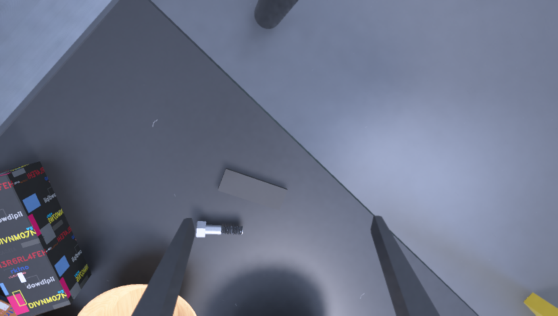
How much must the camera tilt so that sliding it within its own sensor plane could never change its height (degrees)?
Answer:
16°
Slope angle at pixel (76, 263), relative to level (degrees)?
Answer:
90°
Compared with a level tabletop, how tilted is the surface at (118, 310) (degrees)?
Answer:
0°
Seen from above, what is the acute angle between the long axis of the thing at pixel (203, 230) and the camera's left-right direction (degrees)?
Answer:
7°
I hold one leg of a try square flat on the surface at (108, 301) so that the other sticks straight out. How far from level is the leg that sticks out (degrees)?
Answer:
37°
